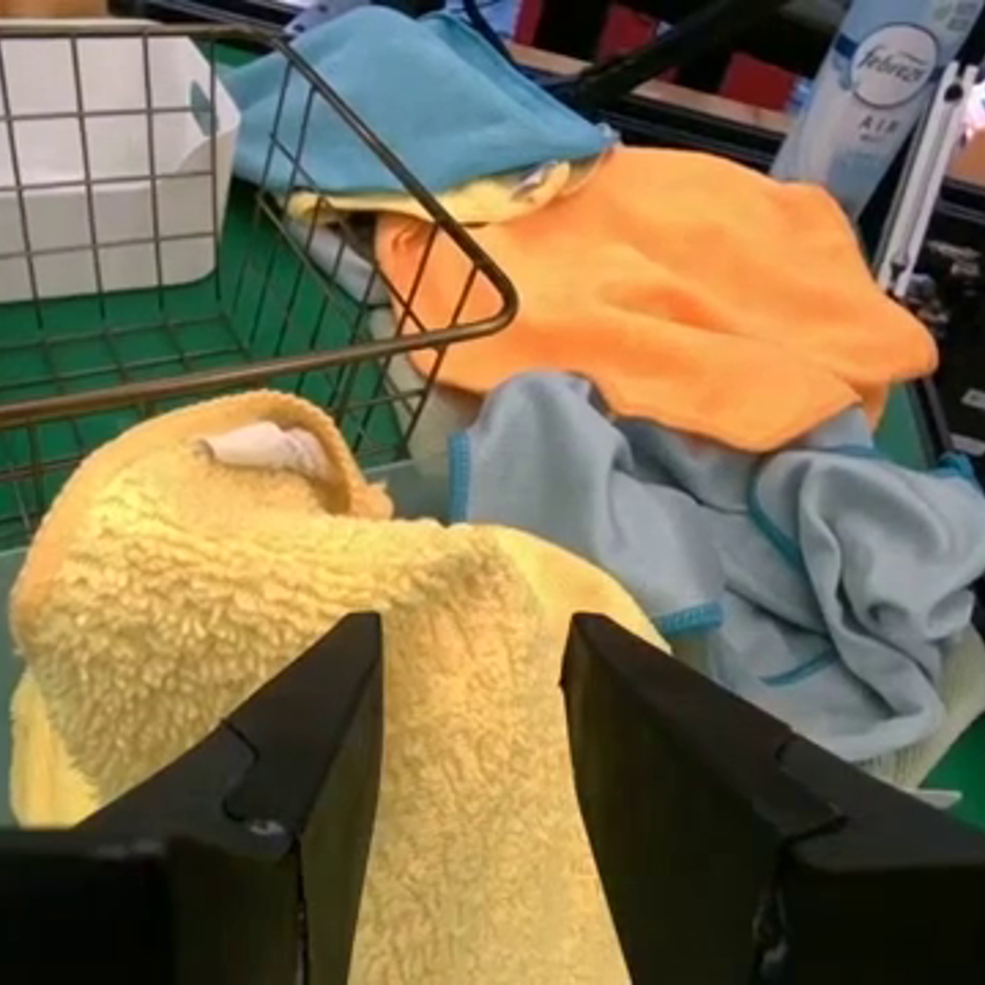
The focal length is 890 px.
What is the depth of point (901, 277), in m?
0.579
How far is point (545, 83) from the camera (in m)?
0.649
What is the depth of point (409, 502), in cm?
29.6
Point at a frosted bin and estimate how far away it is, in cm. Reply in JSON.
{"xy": [149, 203], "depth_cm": 40.0}
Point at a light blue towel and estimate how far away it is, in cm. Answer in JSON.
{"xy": [800, 556], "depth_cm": 34.0}
